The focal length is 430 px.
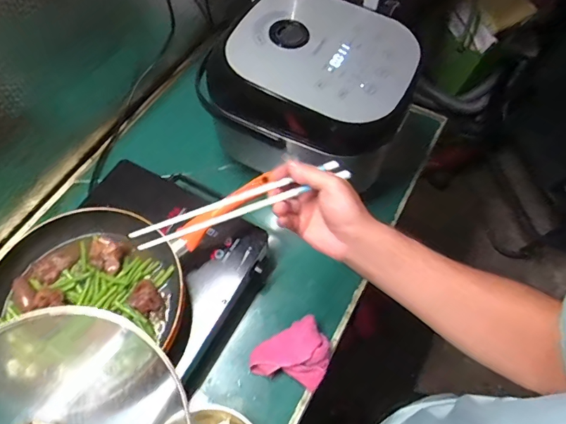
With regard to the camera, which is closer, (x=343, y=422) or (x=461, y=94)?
(x=343, y=422)

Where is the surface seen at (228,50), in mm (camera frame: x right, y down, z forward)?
(-84, -247, 642)

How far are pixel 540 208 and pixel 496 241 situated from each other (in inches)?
8.95

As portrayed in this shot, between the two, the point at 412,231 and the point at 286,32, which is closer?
the point at 286,32

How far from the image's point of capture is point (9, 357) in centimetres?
57.6

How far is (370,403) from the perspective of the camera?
1.468 m

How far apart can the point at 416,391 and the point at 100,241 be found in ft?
3.993

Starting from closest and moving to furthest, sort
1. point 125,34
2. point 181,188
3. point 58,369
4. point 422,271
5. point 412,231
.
point 422,271 < point 58,369 < point 181,188 < point 125,34 < point 412,231

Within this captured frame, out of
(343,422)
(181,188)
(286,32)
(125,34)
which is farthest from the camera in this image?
(343,422)

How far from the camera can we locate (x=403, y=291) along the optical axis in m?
0.465

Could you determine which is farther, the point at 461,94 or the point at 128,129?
the point at 461,94

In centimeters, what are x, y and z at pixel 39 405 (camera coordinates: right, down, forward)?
(-33.0, 26.1, 57.3)

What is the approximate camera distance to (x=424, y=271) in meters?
0.453

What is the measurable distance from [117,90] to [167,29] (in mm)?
170

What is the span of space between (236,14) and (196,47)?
5.14 inches

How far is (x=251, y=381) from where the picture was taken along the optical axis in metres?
0.653

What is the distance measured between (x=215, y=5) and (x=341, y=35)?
49.1cm

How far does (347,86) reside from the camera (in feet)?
2.052

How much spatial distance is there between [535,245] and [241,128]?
1.524 metres

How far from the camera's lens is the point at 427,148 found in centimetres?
94.2

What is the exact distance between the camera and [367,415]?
144.6 centimetres

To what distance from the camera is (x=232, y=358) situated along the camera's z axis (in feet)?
2.203

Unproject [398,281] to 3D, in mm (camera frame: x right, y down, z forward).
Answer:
(122, 74, 462)
